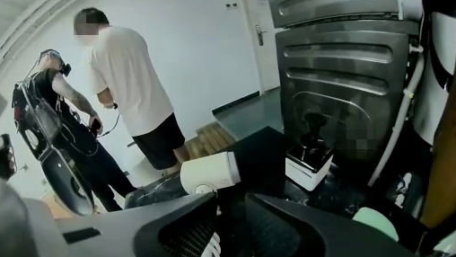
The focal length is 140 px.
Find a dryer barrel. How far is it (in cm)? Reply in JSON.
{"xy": [209, 171], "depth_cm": 25.7}
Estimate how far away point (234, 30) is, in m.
1.741
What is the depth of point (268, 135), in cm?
41.6
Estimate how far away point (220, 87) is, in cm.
200.6
